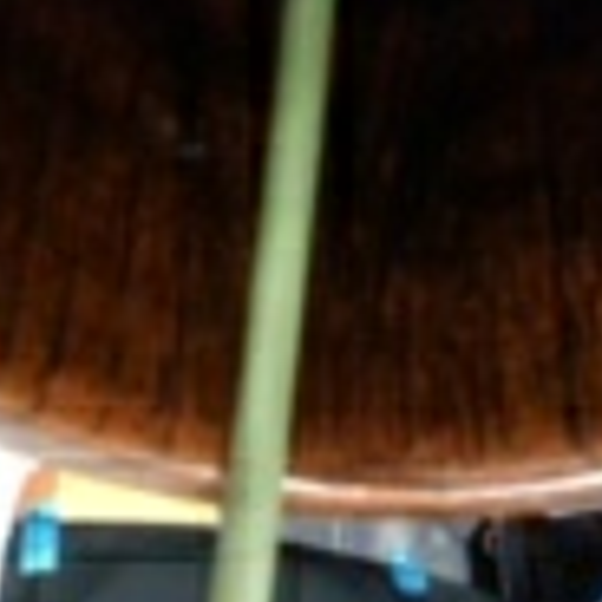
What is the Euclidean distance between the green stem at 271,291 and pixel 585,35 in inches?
About 2.0 in

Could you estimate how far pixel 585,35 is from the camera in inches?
About 4.2 in

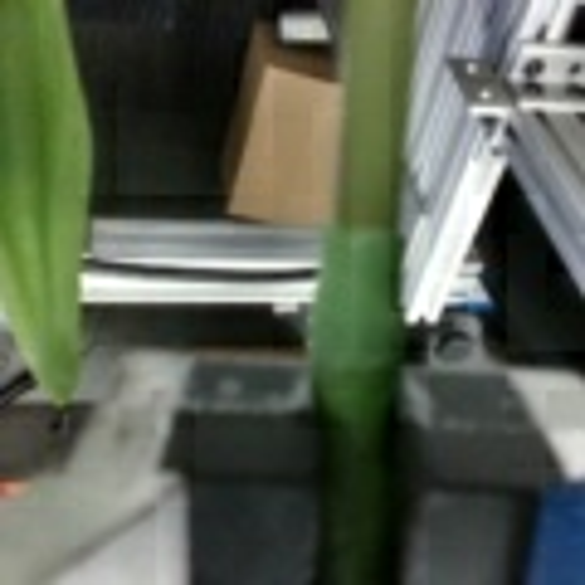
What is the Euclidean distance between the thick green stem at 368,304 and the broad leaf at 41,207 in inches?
About 2.2 in

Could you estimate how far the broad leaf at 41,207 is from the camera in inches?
About 4.0 in

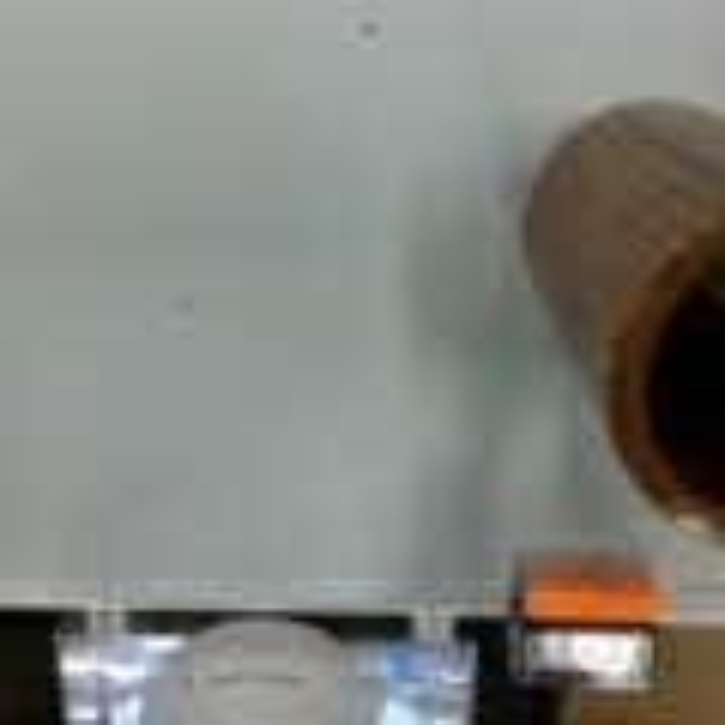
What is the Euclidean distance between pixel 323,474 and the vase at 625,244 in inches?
About 7.8 in

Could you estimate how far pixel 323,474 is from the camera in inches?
About 15.2 in

